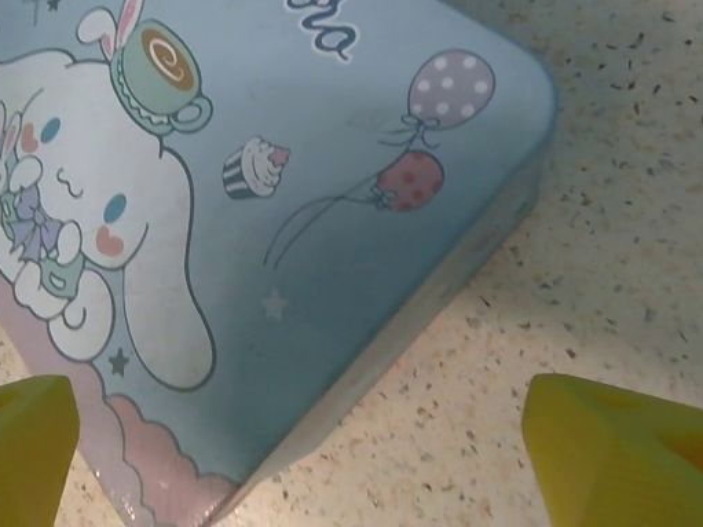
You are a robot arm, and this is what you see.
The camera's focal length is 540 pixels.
With respect to the gripper, is the pale blue tin at (235, 183) located on the left or on the right? Answer: left
How far is the pale blue tin at (235, 183) from where the picture was taken, in millimeters? Leave out the unit. Answer: 120
How much should the hand move up or down, in its own frame, to line up with the pale blue tin at (235, 183), in millimeters? Answer: 23 up
